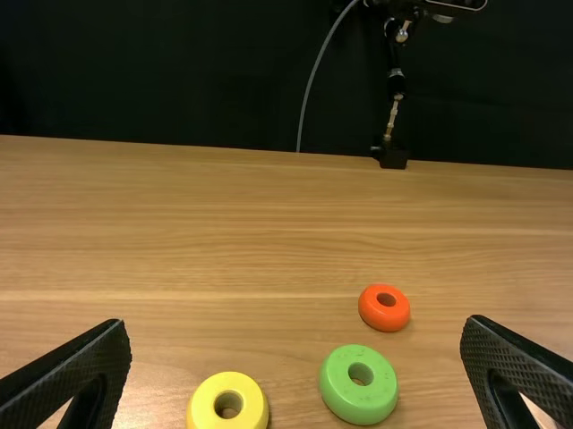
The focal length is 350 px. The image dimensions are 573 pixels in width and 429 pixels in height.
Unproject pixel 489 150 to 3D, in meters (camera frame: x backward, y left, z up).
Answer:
(-0.771, -0.443, 0.138)

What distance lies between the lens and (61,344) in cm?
24.6

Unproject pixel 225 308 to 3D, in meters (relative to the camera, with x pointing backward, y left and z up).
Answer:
(-0.292, 0.054, -0.080)

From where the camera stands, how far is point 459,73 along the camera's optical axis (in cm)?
67.8

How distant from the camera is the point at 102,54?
561mm

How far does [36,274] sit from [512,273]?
472 mm

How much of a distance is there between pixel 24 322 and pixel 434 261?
1.247ft

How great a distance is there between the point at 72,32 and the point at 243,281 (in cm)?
50.5

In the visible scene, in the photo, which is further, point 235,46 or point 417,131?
point 417,131

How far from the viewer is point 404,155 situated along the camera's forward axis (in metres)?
0.600

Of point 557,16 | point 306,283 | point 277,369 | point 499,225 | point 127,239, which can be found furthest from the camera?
point 557,16

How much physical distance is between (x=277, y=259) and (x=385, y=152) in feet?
1.105

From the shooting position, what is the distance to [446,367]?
0.265m

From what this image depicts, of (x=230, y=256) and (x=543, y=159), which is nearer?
(x=230, y=256)

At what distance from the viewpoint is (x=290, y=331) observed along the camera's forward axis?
28.0 cm

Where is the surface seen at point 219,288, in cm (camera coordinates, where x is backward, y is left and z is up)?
(-31.2, 6.2, -6.7)

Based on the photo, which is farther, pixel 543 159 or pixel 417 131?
pixel 543 159

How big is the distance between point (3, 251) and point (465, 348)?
39.0 centimetres

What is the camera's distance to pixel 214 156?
0.564 m

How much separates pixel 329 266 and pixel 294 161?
0.272 meters

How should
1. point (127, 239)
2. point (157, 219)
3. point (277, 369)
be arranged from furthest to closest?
point (157, 219) → point (127, 239) → point (277, 369)

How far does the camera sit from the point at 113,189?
44.0 centimetres

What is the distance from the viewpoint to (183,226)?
0.387m
